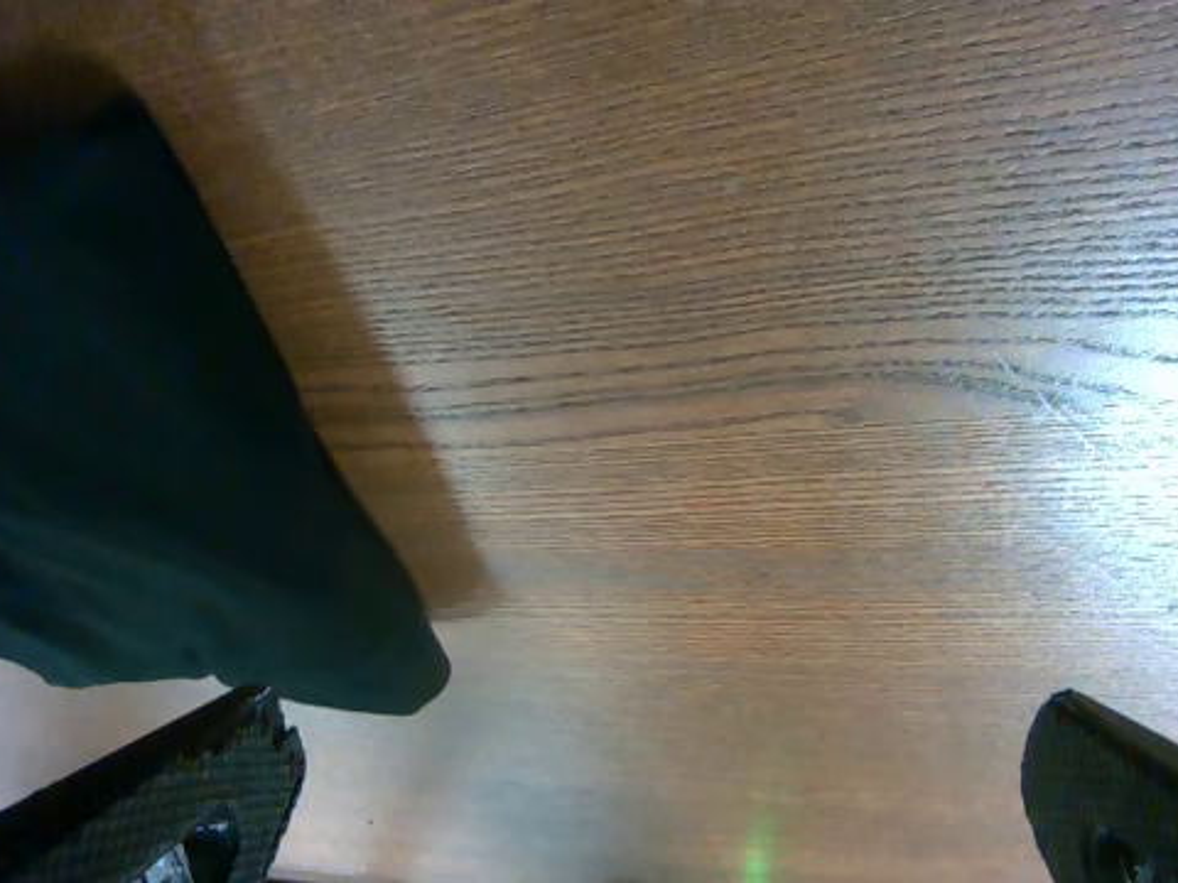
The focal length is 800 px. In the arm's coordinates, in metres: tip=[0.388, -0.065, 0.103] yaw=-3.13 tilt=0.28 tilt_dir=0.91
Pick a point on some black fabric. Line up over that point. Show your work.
Black fabric: at (131, 535)
Going straight down, the gripper lands at: (748, 302)
Offset right in the image ≈ -0.166 m
Offset up in the image ≈ -0.071 m
Image right, in the arm's axes = (cos(yaw), sin(yaw)) = (cos(-3.13), sin(-3.13)) = (-1.000, -0.012)
Image up, in the arm's axes = (-sin(yaw), cos(yaw)) = (0.012, -1.000)
Move = offset right × image right + offset up × image up = -0.166 × (-1.000, -0.012) + (-0.071) × (0.012, -1.000) = (0.165, 0.073) m
Goal = tip + move = (0.388, -0.065) + (0.165, 0.073) = (0.553, 0.008) m
Distance to move = √(0.165² + 0.073²) = 0.180 m
Lined up before the move (within 0.02 m)? 0.180 ≥ 0.02, so no
